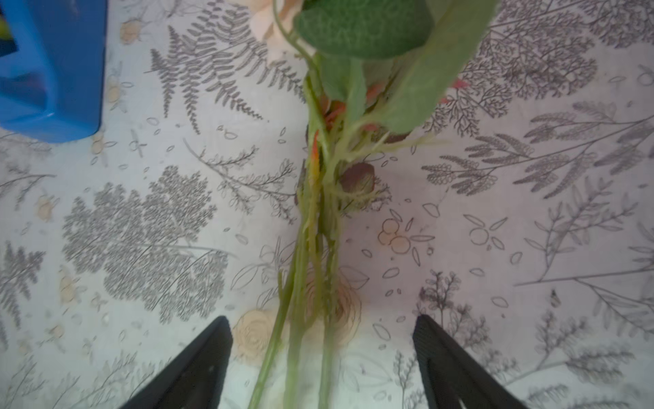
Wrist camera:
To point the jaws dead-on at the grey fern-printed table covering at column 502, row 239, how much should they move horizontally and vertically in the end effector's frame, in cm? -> It's 8.6 centimetres right and 2.3 centimetres up in the gripper's frame.
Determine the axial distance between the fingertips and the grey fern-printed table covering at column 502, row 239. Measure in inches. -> The grey fern-printed table covering at column 502, row 239: 1.1 inches.
